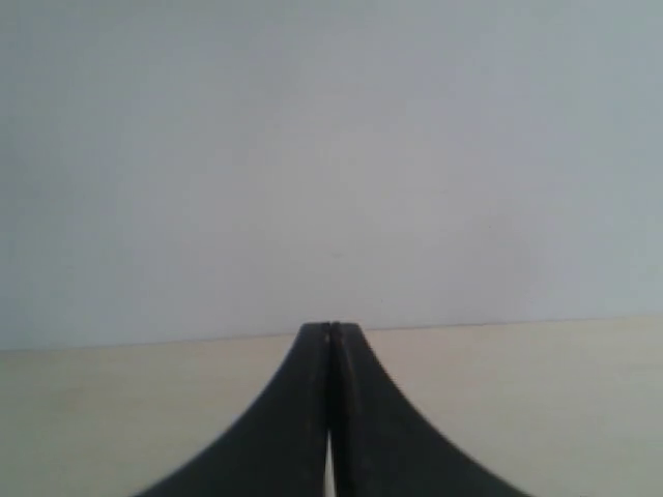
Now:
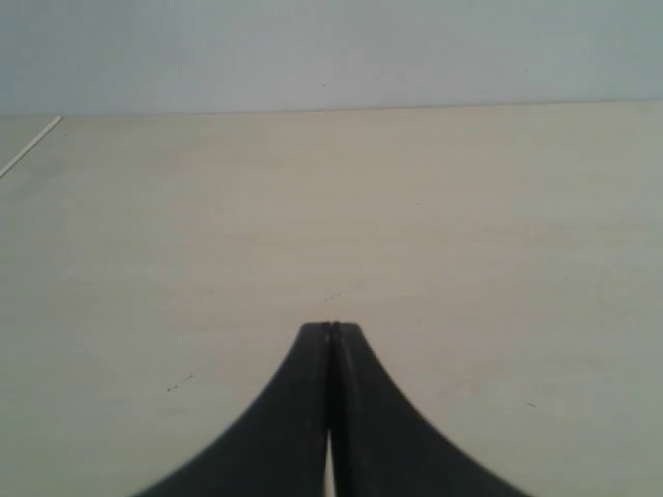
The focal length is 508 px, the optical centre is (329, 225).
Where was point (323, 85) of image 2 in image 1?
[223, 316]
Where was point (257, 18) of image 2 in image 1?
[165, 266]
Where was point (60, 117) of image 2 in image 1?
out of view
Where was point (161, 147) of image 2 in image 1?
[61, 385]
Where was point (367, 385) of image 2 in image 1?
on the gripper
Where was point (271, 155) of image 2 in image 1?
[172, 391]
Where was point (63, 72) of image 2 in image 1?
out of view
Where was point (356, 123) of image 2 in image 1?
[252, 351]
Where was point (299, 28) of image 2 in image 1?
[203, 273]
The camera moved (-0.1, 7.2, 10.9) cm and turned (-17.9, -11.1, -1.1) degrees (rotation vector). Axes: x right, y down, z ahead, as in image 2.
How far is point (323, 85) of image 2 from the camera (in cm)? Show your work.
Same point in image 1: (223, 316)
Lens distortion: small
With the camera's turn undone = (223, 316) rotated by (17.9, 11.1, 1.1) degrees = (324, 154)
Parallax in y = 154 - 85 = 69 px
Pixels from centre = 154 - 225 = -71 px
Depth = (focal length × move down - pixels from centre × move ahead) / parallax = (508 × 7.2 - (-71) × 10.9) / 69 = (3657.6 - (-773.9)) / 69 = 4431.5 / 69 = 64.2 cm
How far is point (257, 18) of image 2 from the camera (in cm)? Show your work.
Same point in image 1: (165, 266)
Lens distortion: small
With the camera's turn undone = (165, 266) rotated by (17.9, 11.1, 1.1) degrees = (267, 104)
Parallax in y = 104 - 18 = 86 px
Pixels from centre = 104 - 225 = -121 px
Depth = (focal length × move down - pixels from centre × move ahead) / parallax = (508 × 7.2 - (-121) × 10.9) / 86 = (3657.6 - (-1318.9)) / 86 = 4976.5 / 86 = 57.9 cm
